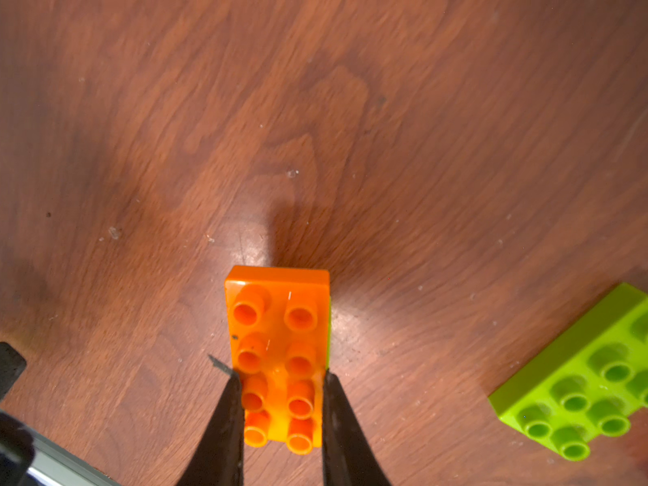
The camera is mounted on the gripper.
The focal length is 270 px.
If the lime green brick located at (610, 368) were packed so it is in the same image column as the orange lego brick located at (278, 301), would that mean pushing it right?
no
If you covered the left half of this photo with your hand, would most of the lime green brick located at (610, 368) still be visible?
yes
